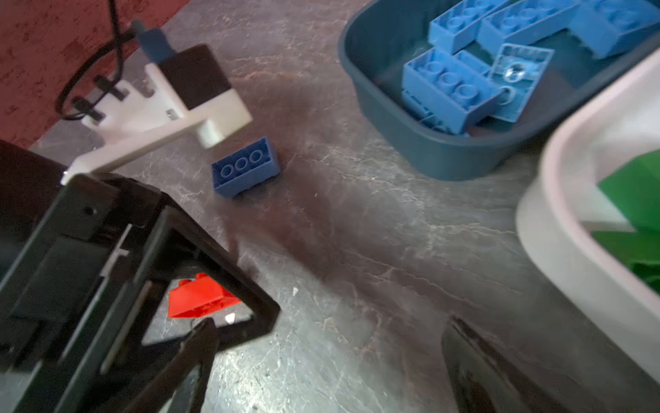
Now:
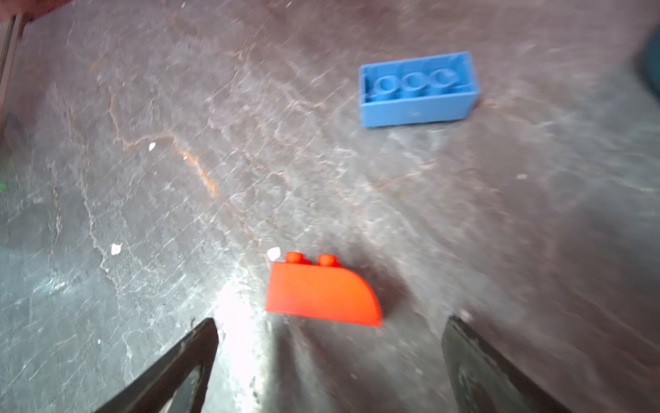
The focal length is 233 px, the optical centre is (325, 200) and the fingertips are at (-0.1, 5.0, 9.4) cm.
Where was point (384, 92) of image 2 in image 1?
[228, 175]
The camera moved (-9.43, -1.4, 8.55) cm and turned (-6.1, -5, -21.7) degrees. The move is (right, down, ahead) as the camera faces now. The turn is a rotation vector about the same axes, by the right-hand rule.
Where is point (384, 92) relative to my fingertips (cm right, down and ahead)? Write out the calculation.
Match in image 1: (228, 175)
Lens distortion: small
Without the rotation = (228, 175) rotated by (6.1, 5, 21.7) degrees = (269, 121)
Shift in x = 269 - 384 = -115 px
Pixels from centre = 269 - 325 = -56 px
Depth = (focal length * move right - pixels from centre * move ahead) / shift = (233 * (-9.43) - (-56) * 8.55) / (-115) = (-2197.19 - (-478.8)) / (-115) = -1718.39 / (-115) = 14.9 cm
Right of the camera: about 3.8 cm
Down from the camera: about -6.5 cm
From the fingertips = (right, down, depth) - fingertips = (3.8, -6.5, 14.9) - (-0.1, 5.0, 9.4) = (3.9, -11.5, 5.5) cm
Would closing now pinch that exact spot? no
